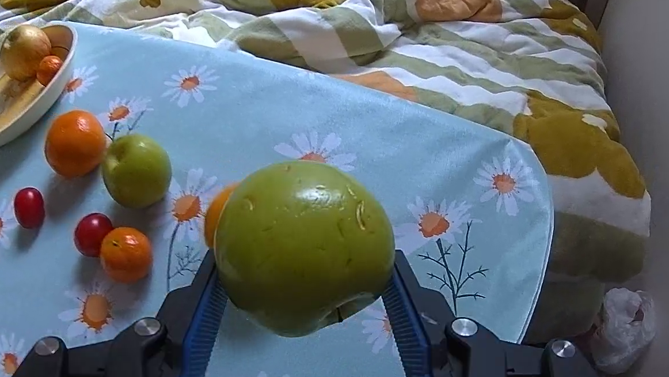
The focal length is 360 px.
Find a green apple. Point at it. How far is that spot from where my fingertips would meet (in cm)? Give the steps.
Where the fingertips would meet: pixel (305, 267), depth ~ 12.9 cm
Green apple: pixel (305, 246), depth ~ 8.3 cm
Ahead = object depth - fingertip depth = 8.3 - 12.9 = -4.6 cm
Right of the fingertips ~ 0.0 cm
Down from the fingertips ~ -1.8 cm
Straight-line distance = sqrt(ahead**2 + right**2 + down**2) = sqrt((-4.6)**2 + 0.0**2 + (-1.8)**2) = 4.9 cm
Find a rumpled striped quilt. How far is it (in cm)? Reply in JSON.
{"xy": [360, 7], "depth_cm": 59.1}
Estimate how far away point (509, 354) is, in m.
0.065
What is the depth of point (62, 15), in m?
0.703
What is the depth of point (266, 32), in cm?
52.5
